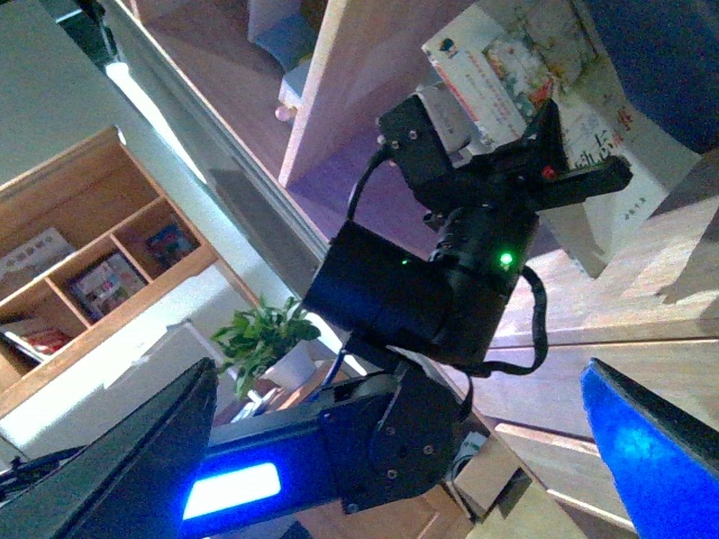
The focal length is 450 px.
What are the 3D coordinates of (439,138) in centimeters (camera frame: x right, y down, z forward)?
(4.9, -8.3, 27.3)

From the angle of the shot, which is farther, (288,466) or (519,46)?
(519,46)

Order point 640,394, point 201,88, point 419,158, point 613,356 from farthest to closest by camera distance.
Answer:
point 201,88 → point 613,356 → point 419,158 → point 640,394

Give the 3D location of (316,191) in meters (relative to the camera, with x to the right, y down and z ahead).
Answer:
(-0.068, -0.130, 0.700)

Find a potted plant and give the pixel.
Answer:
(263,337)

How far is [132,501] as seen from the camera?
0.07 metres

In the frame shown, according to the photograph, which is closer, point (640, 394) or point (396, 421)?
point (640, 394)

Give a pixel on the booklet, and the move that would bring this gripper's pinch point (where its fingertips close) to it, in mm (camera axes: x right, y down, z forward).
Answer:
(506, 67), offset (96, -169, 215)

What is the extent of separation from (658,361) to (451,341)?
20.0 cm

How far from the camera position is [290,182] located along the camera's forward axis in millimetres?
680

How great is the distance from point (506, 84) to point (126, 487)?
32.8 centimetres

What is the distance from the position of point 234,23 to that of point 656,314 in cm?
71.6

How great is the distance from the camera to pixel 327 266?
24.3cm

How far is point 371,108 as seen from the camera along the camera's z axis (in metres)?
0.64

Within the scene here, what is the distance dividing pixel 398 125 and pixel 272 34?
1.779 ft

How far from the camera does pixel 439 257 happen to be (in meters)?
0.28

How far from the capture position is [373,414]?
0.761ft

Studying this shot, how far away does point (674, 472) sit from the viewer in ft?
0.25

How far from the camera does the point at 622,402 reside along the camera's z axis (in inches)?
3.40
